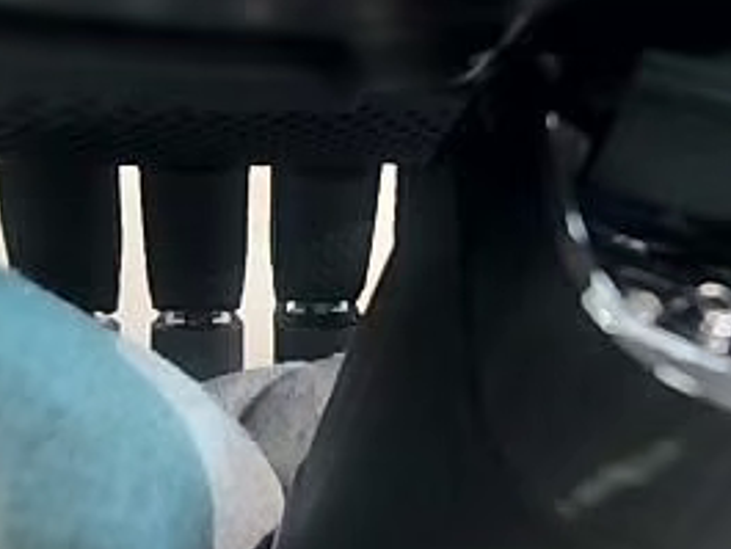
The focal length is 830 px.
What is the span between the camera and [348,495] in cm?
7.7

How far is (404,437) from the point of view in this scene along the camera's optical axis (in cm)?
7.2

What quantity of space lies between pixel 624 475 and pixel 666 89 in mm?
28

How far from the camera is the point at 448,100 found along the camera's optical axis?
81 millimetres

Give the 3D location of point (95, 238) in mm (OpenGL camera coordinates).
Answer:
(-46, 6, -137)

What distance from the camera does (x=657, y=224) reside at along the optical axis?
7.0cm

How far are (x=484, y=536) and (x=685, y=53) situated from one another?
0.040 metres

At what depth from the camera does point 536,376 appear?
2.52 inches

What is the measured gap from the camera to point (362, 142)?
0.089 m

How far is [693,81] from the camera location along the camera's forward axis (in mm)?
63

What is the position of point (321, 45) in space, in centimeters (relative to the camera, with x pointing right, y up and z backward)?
(-0.3, 1.7, -6.1)

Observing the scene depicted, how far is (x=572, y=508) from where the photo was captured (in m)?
0.065

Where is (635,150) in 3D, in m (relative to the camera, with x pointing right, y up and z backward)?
(0.020, 0.009, -0.066)

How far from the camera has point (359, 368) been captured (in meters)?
0.078
